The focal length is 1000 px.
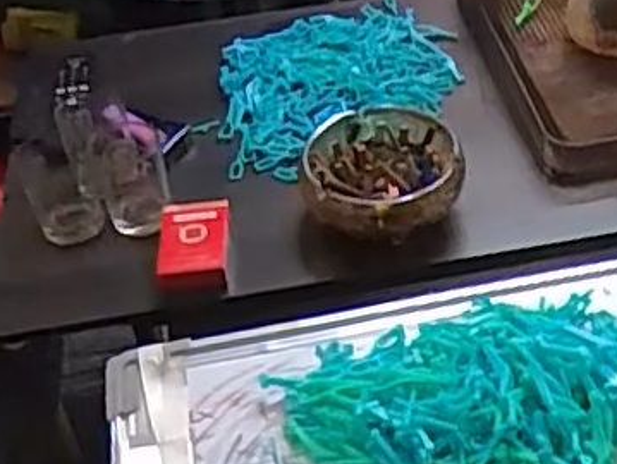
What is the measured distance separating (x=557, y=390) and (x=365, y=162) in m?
0.372

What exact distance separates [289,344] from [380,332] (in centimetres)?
5.7

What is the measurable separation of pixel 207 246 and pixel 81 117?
0.722 ft

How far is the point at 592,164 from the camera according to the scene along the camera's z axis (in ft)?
2.888

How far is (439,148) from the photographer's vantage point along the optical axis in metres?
0.869

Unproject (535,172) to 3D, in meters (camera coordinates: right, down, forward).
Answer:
(0.206, -0.054, 0.890)

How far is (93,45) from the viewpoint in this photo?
4.113ft

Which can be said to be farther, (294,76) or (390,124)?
(294,76)

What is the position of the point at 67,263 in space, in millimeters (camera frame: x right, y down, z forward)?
(-219, 28, 932)

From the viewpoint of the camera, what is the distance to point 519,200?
875mm

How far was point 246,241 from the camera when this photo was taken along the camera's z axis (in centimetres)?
88.9

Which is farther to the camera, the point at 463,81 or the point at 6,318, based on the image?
the point at 463,81

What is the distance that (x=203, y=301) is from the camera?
0.843 metres

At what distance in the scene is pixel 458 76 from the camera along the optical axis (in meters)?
1.022

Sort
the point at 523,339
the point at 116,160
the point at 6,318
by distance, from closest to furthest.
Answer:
the point at 523,339, the point at 6,318, the point at 116,160

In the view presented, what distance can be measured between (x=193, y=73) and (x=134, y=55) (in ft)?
0.245

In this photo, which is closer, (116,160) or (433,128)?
(433,128)

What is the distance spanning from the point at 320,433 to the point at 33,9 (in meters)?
1.552

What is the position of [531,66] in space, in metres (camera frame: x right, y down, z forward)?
(0.221, -0.164, 0.968)

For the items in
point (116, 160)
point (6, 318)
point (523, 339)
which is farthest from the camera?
point (116, 160)

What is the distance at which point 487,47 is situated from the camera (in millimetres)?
1048

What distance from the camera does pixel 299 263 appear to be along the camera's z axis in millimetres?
852

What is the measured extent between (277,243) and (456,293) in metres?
0.273
